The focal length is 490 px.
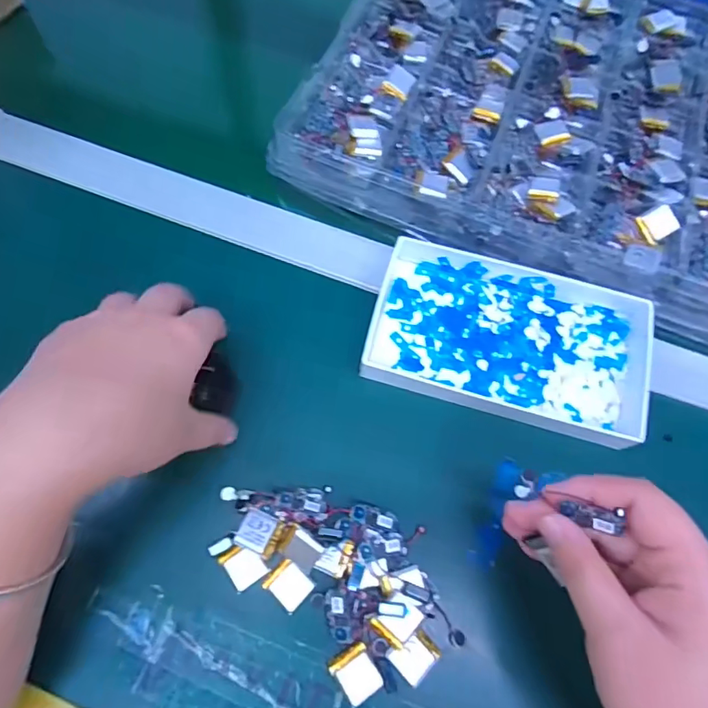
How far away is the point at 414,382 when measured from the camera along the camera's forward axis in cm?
32.6

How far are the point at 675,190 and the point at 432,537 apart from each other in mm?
299

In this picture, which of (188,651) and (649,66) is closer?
(188,651)

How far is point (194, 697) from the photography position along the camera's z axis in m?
0.255

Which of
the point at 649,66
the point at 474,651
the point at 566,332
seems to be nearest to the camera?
the point at 474,651

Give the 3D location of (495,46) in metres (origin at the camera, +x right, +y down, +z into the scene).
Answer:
(0.116, -0.252, 0.405)

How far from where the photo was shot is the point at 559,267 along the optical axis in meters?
0.358

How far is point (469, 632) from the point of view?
12.13 inches

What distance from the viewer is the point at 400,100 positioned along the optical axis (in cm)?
37.2

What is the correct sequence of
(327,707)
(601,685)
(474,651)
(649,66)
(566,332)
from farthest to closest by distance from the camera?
(649,66)
(566,332)
(474,651)
(327,707)
(601,685)

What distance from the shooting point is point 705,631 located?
18.9cm

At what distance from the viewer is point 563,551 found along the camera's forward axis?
0.220 m

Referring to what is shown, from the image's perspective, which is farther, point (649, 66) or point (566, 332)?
point (649, 66)

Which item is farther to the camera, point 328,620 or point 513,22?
point 513,22

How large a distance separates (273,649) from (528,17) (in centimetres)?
50.6

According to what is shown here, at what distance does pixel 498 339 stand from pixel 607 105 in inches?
8.51

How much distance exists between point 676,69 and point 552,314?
25.3 cm

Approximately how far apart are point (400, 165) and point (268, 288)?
12.8 cm

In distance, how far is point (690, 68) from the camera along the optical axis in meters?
0.417

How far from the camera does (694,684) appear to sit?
7.41 inches

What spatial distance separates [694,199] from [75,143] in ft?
1.663

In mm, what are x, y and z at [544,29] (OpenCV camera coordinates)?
(160, -272, 414)

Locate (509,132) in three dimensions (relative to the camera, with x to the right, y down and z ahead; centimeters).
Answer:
(11.7, -16.6, 37.0)
